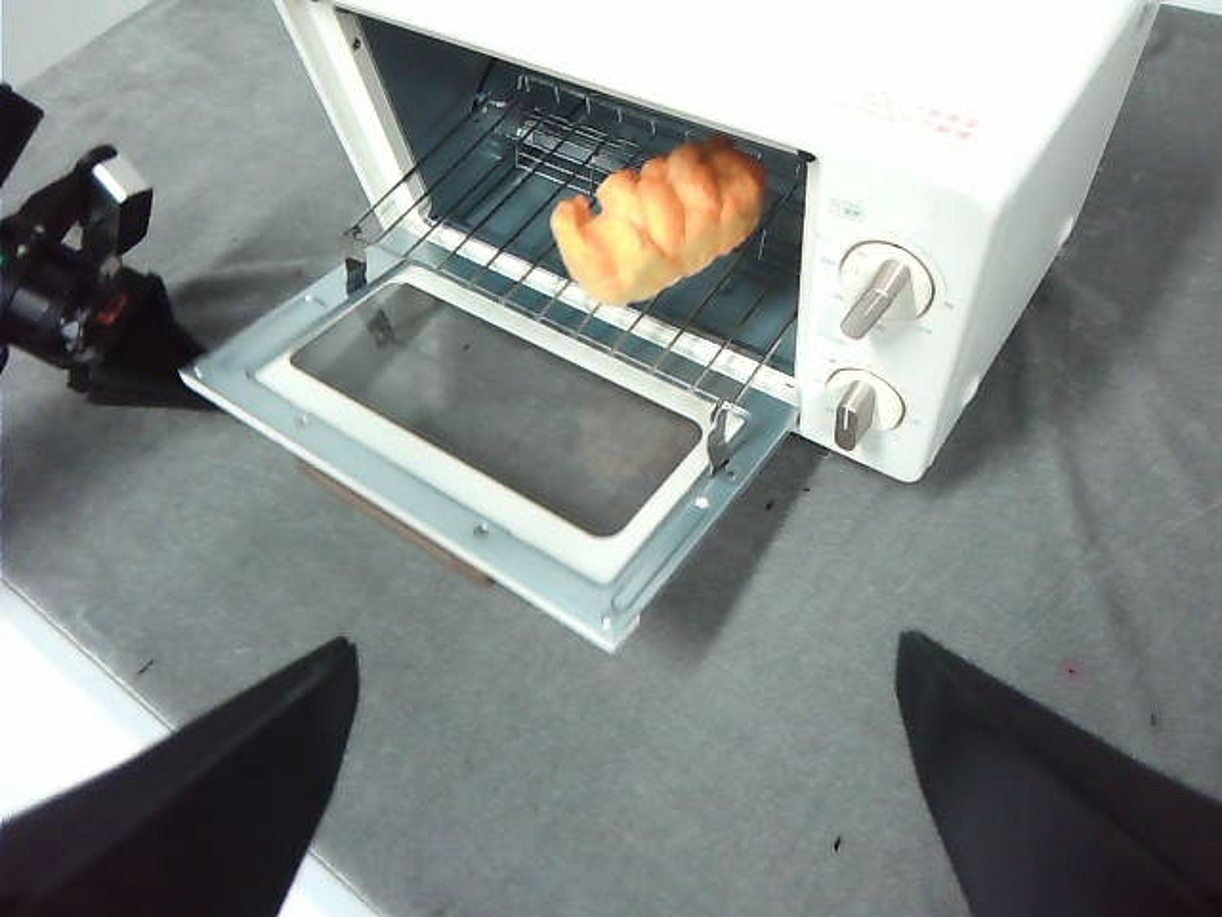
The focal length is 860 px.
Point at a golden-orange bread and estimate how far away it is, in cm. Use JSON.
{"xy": [669, 218], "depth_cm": 37.4}
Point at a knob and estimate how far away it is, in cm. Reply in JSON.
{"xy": [892, 277], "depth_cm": 31.1}
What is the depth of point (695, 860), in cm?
36.4
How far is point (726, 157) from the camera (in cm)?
38.3
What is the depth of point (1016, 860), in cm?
9.1
